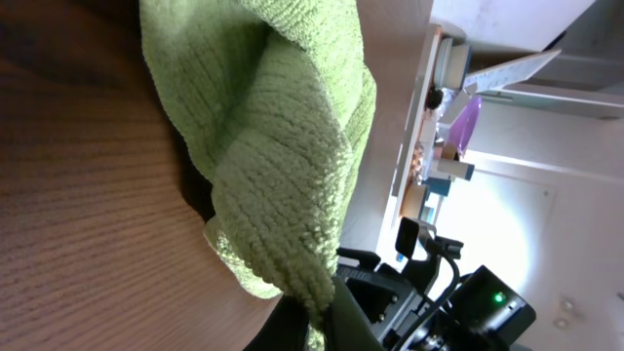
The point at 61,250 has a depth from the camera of 10.0 centimeters.
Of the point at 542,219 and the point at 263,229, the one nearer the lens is the point at 263,229.
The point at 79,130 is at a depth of 9.6 centimeters.
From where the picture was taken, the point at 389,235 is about 122.1 centimeters away.
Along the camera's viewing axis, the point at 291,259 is 8.3 centimeters out.
